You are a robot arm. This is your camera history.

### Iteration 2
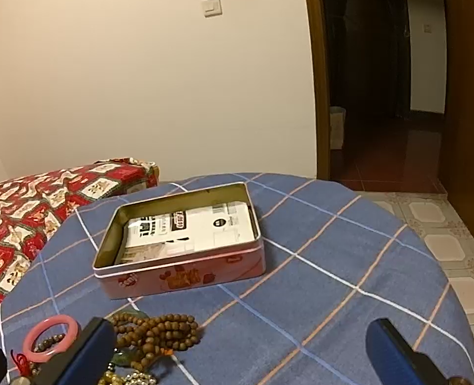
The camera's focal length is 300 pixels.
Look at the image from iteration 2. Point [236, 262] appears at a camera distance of 31.6 cm.

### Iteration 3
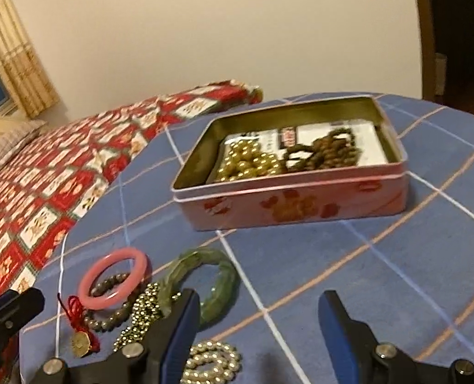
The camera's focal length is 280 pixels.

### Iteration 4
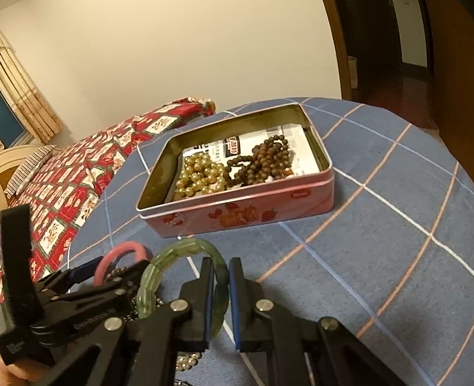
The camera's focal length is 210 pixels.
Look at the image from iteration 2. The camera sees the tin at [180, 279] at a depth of 31.8 cm.
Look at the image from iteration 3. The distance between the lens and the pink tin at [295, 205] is 21.8 cm.
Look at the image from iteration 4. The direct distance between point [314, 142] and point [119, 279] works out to 23.7 cm.
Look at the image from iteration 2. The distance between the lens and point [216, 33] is 131.2 cm.
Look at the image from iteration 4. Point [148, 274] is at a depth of 11.4 cm.
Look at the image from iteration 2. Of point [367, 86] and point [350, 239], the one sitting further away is point [367, 86].
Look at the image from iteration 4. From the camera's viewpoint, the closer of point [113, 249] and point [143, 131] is point [113, 249].
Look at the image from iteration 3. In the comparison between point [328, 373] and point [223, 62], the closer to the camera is point [328, 373].
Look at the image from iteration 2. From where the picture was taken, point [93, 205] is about 52.6 cm away.
